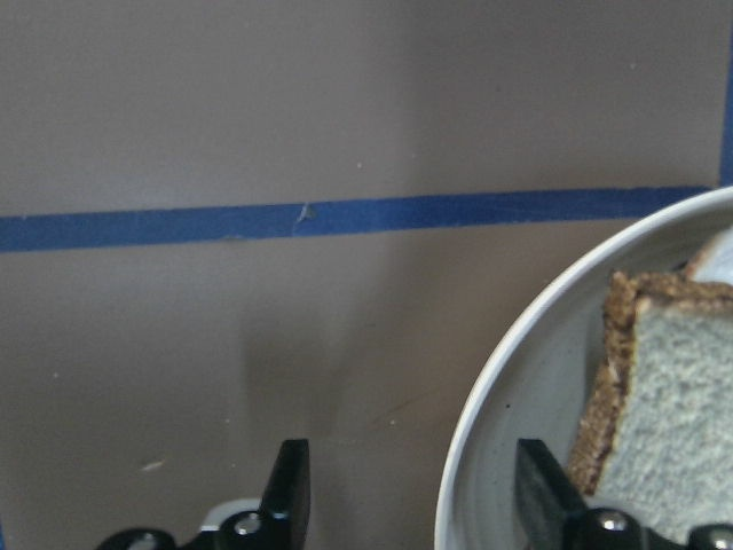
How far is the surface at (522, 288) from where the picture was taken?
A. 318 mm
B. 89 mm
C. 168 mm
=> C. 168 mm
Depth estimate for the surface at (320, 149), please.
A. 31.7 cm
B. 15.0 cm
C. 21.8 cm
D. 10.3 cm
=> B. 15.0 cm
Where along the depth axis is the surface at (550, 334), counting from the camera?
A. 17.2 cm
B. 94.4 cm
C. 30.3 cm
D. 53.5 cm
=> A. 17.2 cm
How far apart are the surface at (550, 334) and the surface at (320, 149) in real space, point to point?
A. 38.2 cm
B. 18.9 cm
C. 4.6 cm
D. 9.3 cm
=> D. 9.3 cm
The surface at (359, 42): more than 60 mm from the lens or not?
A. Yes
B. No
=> A. Yes
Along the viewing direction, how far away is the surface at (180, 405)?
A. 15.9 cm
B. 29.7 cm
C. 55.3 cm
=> A. 15.9 cm
